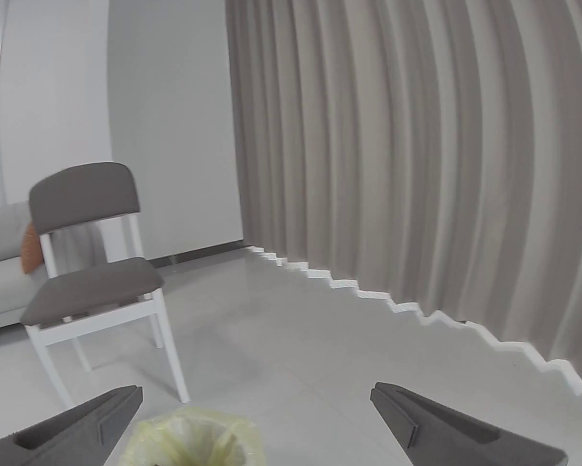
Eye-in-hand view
- Work out whether the point at [218, 191] or the point at [264, 295] is the more distant one.
A: the point at [264, 295]
B: the point at [218, 191]
- B
- Camera-to-point at [159, 375] range?
A: 1.2 meters
B: 0.7 meters
- B
- Which is the closer of the two, the point at [369, 383] or the point at [241, 292]?
A: the point at [369, 383]
B: the point at [241, 292]
- A
- camera to the point at [349, 374] distance pls
A: 0.4 meters
B: 0.8 meters
C: 0.5 meters
D: 0.3 meters
- B
- the depth at the point at [202, 273]?
A: 1.5 meters
B: 2.4 meters
- A
